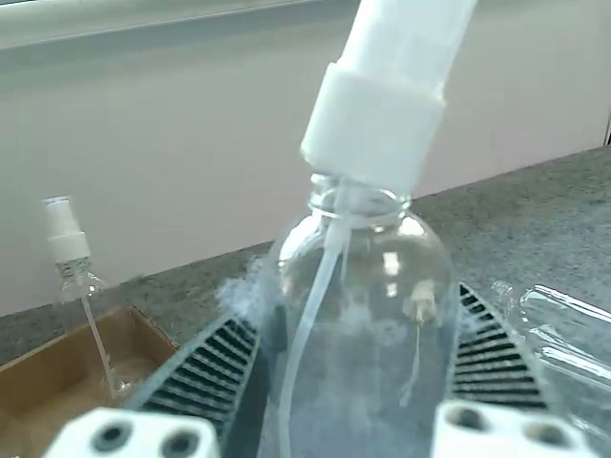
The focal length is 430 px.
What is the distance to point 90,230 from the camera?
16.61 inches

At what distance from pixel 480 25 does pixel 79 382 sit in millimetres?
520

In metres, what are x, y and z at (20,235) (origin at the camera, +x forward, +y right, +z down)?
(0.403, -0.266, 0.005)

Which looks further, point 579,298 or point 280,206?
point 280,206

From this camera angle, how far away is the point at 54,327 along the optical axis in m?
0.401

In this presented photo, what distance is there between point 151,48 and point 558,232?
415 mm

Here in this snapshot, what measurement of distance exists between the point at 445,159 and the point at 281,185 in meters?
0.209

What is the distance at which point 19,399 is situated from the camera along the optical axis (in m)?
0.301

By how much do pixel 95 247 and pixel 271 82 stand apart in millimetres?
239

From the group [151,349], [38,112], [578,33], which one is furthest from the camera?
[578,33]

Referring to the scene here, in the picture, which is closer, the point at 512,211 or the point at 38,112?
the point at 38,112

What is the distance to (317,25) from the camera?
0.419 m

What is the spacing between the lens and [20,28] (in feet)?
1.067

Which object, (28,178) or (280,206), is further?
(280,206)

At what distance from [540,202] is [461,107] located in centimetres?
14.1

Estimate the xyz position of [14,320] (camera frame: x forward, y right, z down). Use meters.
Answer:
(0.422, -0.284, 0.089)

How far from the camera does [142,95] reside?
1.289ft

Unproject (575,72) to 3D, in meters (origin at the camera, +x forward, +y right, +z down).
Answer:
(0.544, 0.340, -0.199)

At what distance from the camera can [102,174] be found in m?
0.407

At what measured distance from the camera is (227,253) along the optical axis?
0.478 m

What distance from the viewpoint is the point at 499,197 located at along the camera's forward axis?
19.74 inches

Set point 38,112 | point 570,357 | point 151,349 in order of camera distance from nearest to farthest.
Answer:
point 570,357 < point 151,349 < point 38,112

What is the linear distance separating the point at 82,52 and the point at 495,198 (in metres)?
0.445
